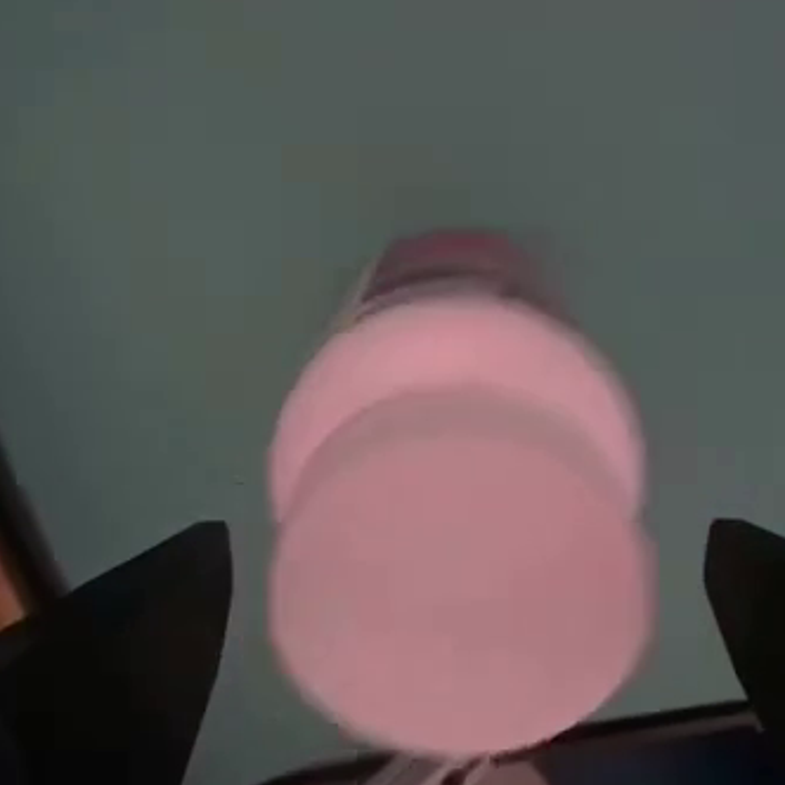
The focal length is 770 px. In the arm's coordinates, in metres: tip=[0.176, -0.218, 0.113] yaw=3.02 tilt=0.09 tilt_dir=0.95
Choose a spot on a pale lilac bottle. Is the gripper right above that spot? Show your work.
Pale lilac bottle: at (462, 526)
Spot straight below the gripper: (472, 560)
Error right in the image ~ -0.002 m
Error up in the image ~ 0.009 m
Image right, in the arm's axes = (cos(yaw), sin(yaw)) = (cos(3.02), sin(3.02)) = (-0.993, 0.121)
Image up, in the arm's axes = (-sin(yaw), cos(yaw)) = (-0.121, -0.993)
Move = error right * image right + error up * image up = -0.002 * (-0.993, 0.121) + 0.009 * (-0.121, -0.993) = (0.001, -0.009) m
New position = tip + move = (0.176, -0.218) + (0.001, -0.009) = (0.177, -0.227) m
Length of the move = sqrt(0.001**2 + (-0.009)**2) = 0.009 m
Lined up (within 0.02 m)? 0.009 < 0.02, so yes
